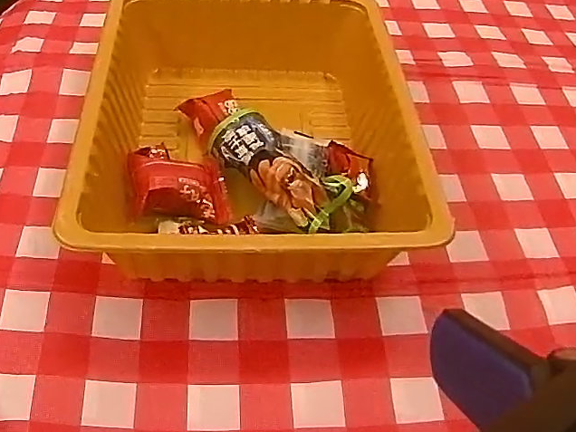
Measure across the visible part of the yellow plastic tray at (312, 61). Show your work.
Actual size ≈ 21.1 cm
Edges: (77, 132), (422, 136)
Size in the image = sqrt((422 - 77)^2 + (136 - 132)^2) = 345 px
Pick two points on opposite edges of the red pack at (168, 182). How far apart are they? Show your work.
Actual size ≈ 6.3 cm
Edges: (130, 180), (225, 186)
Size in the image = sqrt((225 - 130)^2 + (186 - 180)^2) = 95 px
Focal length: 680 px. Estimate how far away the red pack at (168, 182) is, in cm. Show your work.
Depth = focal length * actual size / size in the image = 680 * 6.3 / 95 = 45.1 cm
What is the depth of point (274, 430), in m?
0.324
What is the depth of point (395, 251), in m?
0.338
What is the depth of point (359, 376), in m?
0.347
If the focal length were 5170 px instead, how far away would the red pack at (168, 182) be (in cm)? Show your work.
Depth = focal length * actual size / size in the image = 5170 * 6.3 / 95 = 342.9 cm
